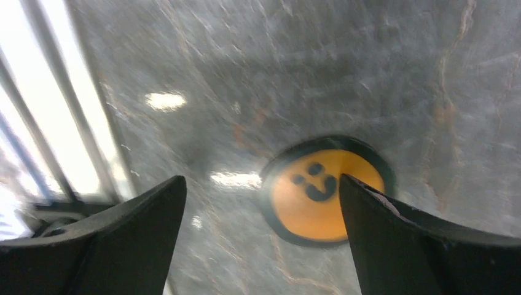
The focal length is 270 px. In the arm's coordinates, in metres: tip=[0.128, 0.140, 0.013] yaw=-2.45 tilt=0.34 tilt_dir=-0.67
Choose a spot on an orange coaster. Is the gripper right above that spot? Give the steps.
Orange coaster: pixel (301, 175)
Spot straight below the gripper: (262, 173)
Gap right in the image ≈ 0.023 m
Gap up in the image ≈ -0.001 m
Image right, in the arm's axes = (cos(yaw), sin(yaw)) = (cos(-2.45), sin(-2.45)) = (-0.770, -0.638)
Image up, in the arm's axes = (-sin(yaw), cos(yaw)) = (0.638, -0.770)
Move = gap right × image right + gap up × image up = 0.023 × (-0.770, -0.638) + (-0.001) × (0.638, -0.770) = (-0.018, -0.014) m
New position = tip + move = (0.128, 0.140) + (-0.018, -0.014) = (0.110, 0.126) m
Length of the move = √((-0.018)² + (-0.014)²) = 0.023 m
Lined up (within 0.02 m)? 0.023 ≥ 0.02, so no
